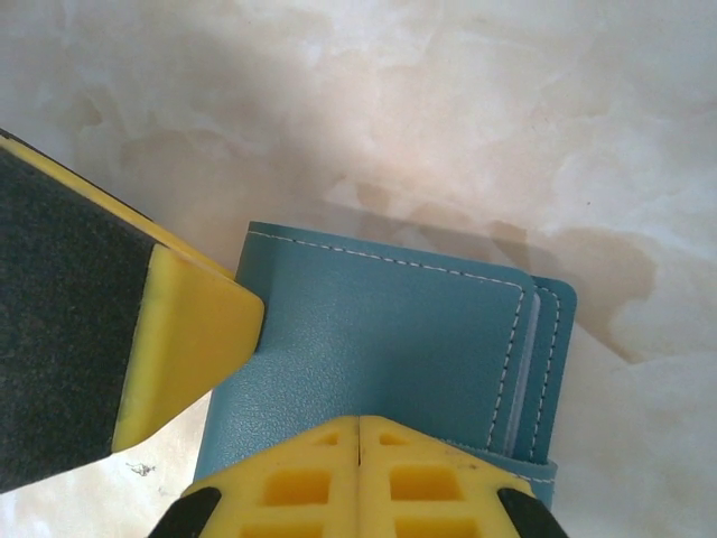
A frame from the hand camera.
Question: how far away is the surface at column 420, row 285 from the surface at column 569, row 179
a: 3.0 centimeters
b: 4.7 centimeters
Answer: b

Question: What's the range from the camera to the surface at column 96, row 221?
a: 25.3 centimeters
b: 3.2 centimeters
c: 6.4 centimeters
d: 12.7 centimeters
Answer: c

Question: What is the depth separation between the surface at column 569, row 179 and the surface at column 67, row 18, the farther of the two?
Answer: 3.4 centimeters

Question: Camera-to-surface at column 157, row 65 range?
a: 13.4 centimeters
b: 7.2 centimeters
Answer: a

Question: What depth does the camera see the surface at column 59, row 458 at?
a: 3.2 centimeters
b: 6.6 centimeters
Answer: b

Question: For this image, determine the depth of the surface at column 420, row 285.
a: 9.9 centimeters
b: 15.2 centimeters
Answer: a

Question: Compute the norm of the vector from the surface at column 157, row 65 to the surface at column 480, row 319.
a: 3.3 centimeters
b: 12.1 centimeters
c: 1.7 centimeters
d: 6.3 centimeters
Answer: b

